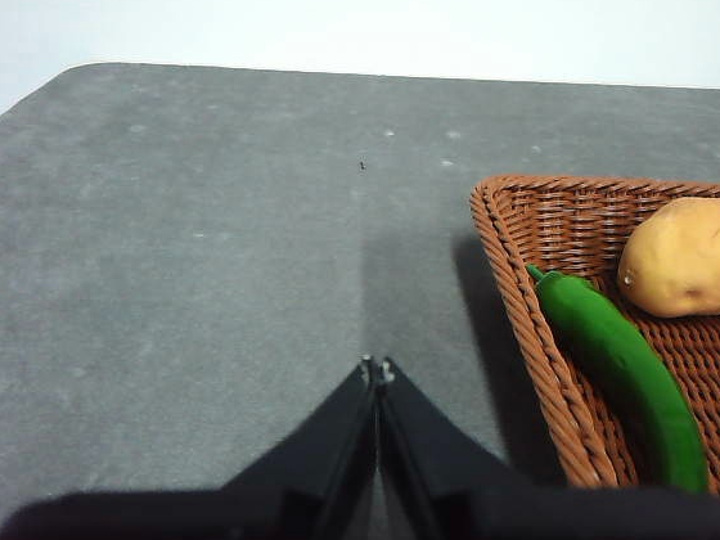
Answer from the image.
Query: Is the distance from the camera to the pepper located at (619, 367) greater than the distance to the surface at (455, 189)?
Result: no
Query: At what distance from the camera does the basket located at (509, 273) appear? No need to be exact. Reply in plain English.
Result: The basket located at (509, 273) has a depth from the camera of 27 centimeters.
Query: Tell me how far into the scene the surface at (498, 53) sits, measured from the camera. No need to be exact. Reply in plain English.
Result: Judging by eye, the surface at (498, 53) is 72 centimeters from the camera.
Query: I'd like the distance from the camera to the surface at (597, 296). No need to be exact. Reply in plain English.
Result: In this image, the depth of the surface at (597, 296) is roughly 29 centimeters.
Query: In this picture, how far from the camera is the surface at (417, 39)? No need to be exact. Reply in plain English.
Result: Along the camera's viewing axis, the surface at (417, 39) is 70 centimeters out.
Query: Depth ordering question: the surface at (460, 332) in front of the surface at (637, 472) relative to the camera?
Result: no
